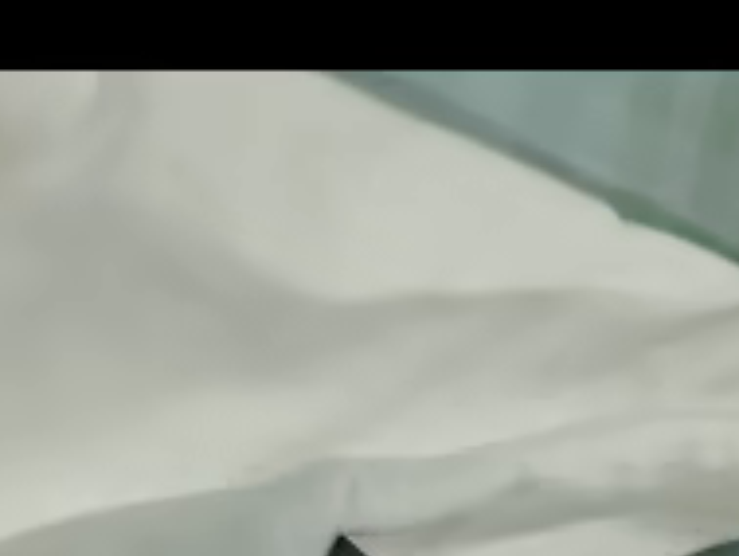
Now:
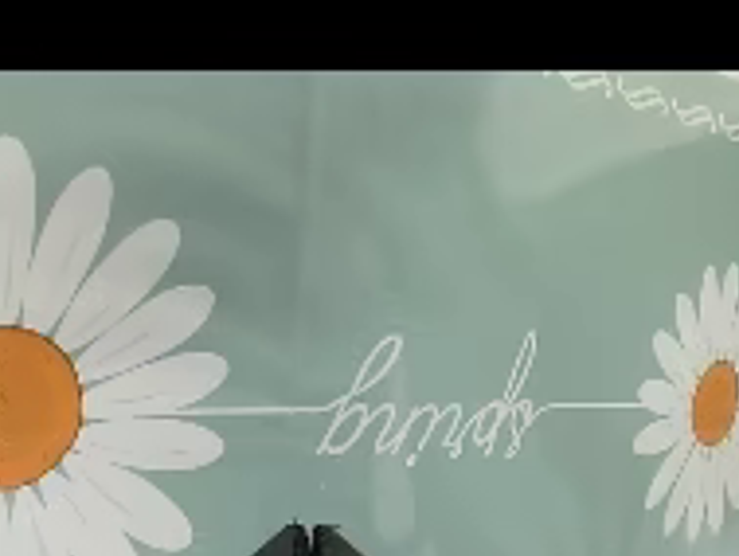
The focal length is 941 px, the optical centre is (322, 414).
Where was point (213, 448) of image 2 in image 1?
out of view
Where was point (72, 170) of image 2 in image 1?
out of view
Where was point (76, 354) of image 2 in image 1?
out of view
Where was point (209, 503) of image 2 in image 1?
out of view
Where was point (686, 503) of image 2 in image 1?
out of view
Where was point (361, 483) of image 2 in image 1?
out of view
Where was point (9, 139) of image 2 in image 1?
out of view
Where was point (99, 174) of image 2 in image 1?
out of view
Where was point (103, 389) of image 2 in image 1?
out of view
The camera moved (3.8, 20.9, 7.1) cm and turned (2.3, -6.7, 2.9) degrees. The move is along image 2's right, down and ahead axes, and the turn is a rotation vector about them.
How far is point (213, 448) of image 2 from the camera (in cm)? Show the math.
Same point in image 1: out of view, so can't triangulate
Depth ≈ 25.1 cm
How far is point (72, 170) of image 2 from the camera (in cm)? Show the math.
Same point in image 1: out of view, so can't triangulate
Depth ≈ 21.6 cm
